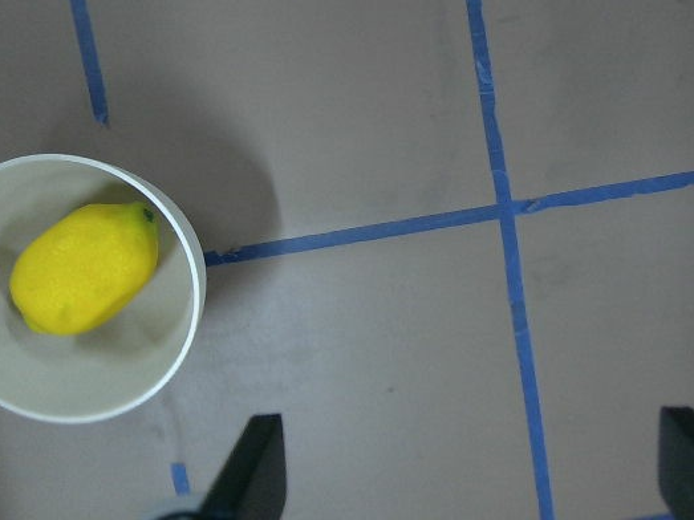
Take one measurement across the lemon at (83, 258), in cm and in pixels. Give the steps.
Physical span ≈ 6.6 cm
Edges: (59, 222), (118, 310)
Apparent span = √((118 − 59)² + (310 − 222)²) = 106 px
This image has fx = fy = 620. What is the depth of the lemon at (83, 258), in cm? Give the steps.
Distance = focal length × physical span / apparent span = 620 × 6.6 / 106 = 38.6 cm
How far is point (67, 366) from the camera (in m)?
0.401
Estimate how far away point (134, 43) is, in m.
0.418
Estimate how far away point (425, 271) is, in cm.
44.1
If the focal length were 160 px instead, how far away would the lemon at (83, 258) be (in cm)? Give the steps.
Distance = focal length × physical span / apparent span = 160 × 6.6 / 106 = 10.0 cm
